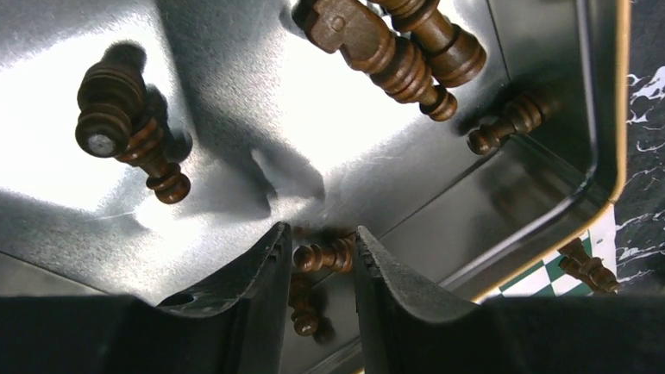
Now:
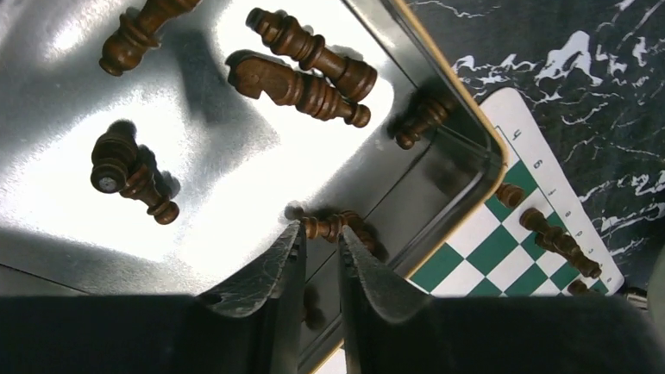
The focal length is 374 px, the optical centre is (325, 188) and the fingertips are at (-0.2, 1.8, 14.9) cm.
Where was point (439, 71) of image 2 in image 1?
[590, 67]
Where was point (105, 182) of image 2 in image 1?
[98, 141]
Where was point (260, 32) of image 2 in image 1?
out of view
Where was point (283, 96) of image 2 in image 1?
[367, 58]
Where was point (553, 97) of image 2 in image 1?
[639, 120]
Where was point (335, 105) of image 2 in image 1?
[424, 87]
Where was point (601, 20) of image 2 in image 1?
out of view
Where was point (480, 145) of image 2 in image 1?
[574, 166]
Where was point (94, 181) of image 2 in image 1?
[80, 137]
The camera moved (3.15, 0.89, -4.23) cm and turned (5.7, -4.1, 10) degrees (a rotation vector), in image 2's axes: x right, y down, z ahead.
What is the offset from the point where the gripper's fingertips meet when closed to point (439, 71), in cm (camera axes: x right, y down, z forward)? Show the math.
Match in image 1: (590, 67)
Lens distortion: small
Corrected for the turn = (590, 67) rotated by (-5.7, 4.1, -10) degrees = (599, 55)
Disparity in x = 599 - 439 = 160 px
Pixels from centre = 599 - 325 = 274 px
Depth = (focal length * move right - pixels from centre * move ahead) / disparity = (374 * 3.15 - 274 * (-4.23)) / 160 = (1178.1 - (-1159.02)) / 160 = 2337.12 / 160 = 14.6 cm
Right of the camera = (x - centre x) * depth / focal length = (439 - 325) * 14.6 / 374 = 4.5 cm
Down from the camera = (y - centre y) * depth / focal length = (71 - 188) * 14.6 / 374 = -4.6 cm
Offset = (right, down, depth) - fingertips = (4.5, -4.6, 14.6) - (-0.2, 1.8, 14.9) = (4.7, -6.4, -0.3) cm
Between the fingers? no
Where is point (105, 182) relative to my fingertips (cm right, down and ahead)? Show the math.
Match in image 1: (98, 141)
Lens distortion: small
Corrected for the turn = (98, 141) rotated by (-5.7, 4.1, -10) degrees = (132, 215)
Disparity in y = 215 - 182 = 33 px
Pixels from centre = 215 - 188 = 27 px
Depth = (focal length * move down - pixels from centre * move ahead) / disparity = (374 * 0.89 - 27 * (-4.23)) / 33 = (332.86 - (-114.21)) / 33 = 447.07 / 33 = 13.5 cm
Right of the camera = (x - centre x) * depth / focal length = (105 - 325) * 13.5 / 374 = -7.9 cm
Down from the camera = (y - centre y) * depth / focal length = (182 - 188) * 13.5 / 374 = -0.2 cm
Offset = (right, down, depth) - fingertips = (-7.9, -0.2, 13.5) - (-0.2, 1.8, 14.9) = (-7.7, -2.0, -1.4) cm
Between the fingers? no
